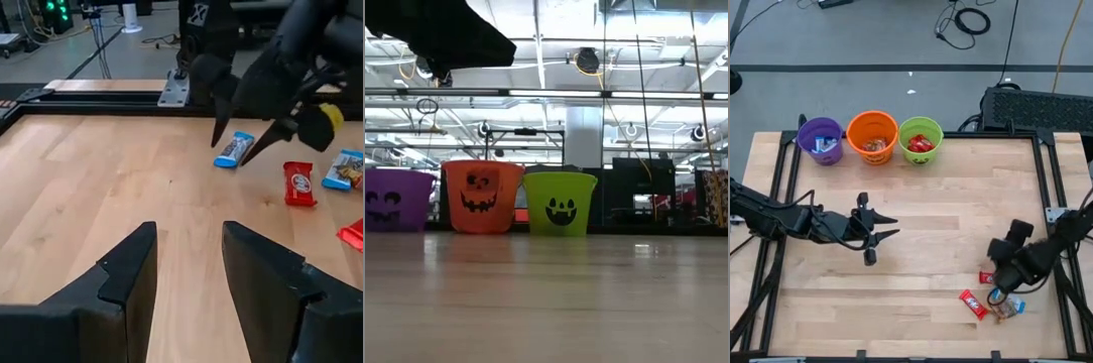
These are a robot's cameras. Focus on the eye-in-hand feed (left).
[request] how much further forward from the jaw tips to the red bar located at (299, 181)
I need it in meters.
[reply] 0.298 meters more.
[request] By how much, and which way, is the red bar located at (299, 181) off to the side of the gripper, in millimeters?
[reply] Roughly 167 millimeters to the right for the red bar located at (299, 181).
